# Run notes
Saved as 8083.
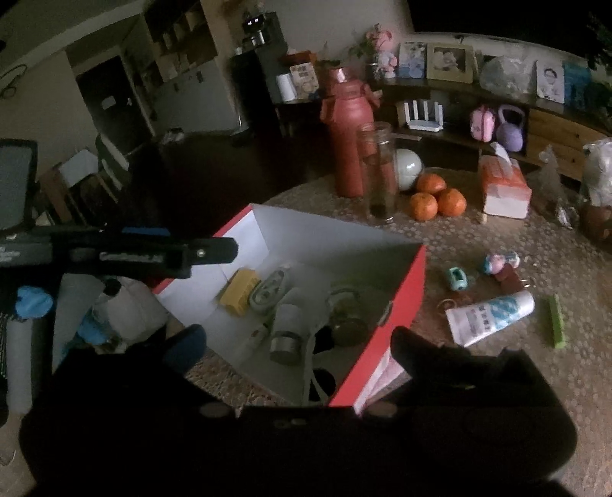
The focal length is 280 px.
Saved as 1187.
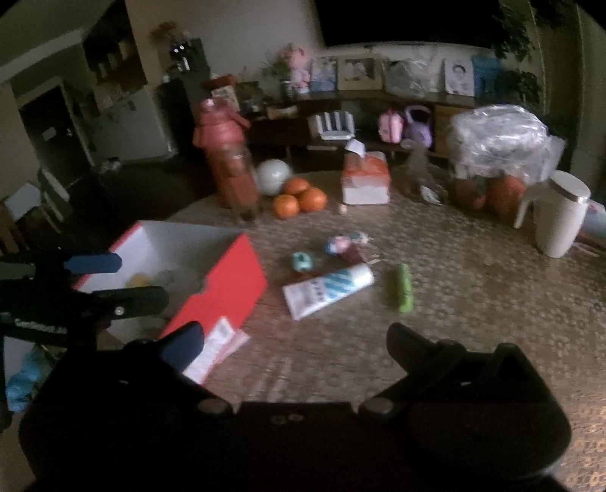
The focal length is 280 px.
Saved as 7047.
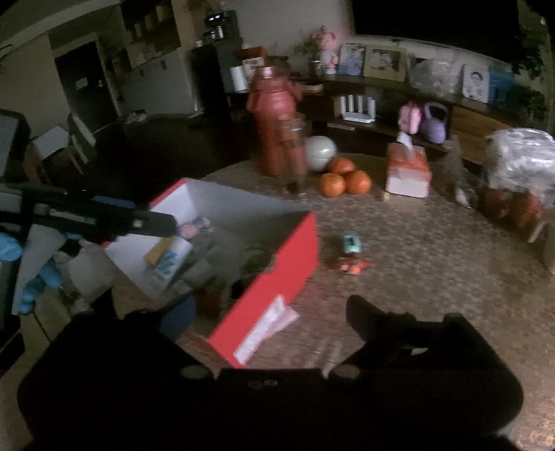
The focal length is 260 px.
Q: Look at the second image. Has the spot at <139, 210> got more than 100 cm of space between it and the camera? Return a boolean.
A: true
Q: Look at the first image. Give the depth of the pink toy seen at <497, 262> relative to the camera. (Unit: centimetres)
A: It's roughly 33.3 cm from the lens.
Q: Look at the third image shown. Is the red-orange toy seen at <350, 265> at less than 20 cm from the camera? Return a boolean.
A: false
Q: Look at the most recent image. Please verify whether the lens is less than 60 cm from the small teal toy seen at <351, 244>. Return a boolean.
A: true
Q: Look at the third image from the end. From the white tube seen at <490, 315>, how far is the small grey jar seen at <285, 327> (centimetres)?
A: About 25.3 cm.
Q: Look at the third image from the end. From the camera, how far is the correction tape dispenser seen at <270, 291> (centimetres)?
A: It's roughly 42.0 cm from the lens.
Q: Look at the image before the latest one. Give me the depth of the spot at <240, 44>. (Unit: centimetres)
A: It's about 186.0 cm away.
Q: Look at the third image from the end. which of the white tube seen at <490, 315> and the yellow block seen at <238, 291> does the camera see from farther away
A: The yellow block is the farther one.
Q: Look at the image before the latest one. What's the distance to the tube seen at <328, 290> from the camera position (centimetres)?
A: 38.3 cm, roughly.
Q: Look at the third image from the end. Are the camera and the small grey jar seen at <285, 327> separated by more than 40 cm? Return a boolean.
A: false
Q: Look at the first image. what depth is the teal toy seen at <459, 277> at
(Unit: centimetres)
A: It's about 35.2 cm away.
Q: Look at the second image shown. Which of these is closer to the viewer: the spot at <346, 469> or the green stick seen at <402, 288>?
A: That would be the spot at <346, 469>.
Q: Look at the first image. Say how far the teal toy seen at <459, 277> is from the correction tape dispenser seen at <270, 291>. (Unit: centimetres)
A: That's roughly 27.5 cm.
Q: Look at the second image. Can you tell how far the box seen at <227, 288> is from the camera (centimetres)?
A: 35.3 cm, roughly.
